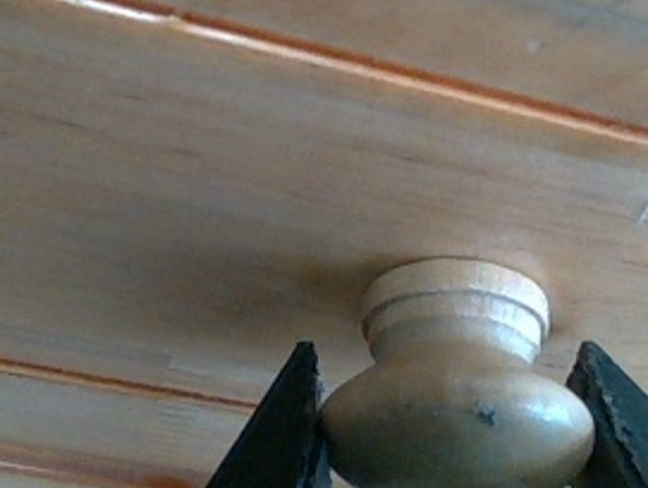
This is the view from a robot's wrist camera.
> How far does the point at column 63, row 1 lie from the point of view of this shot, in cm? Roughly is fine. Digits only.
6
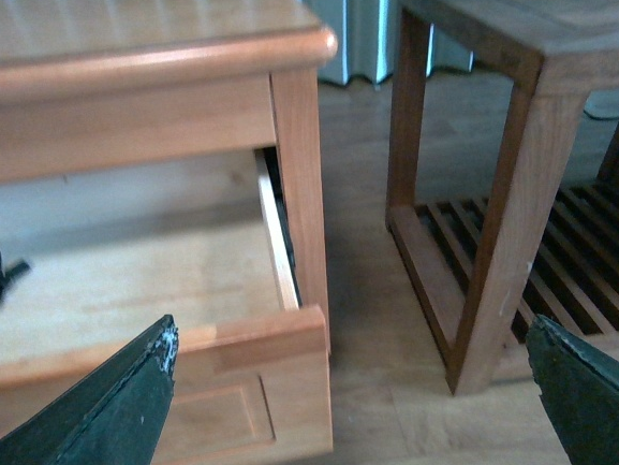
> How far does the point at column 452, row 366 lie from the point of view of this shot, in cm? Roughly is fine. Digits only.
60
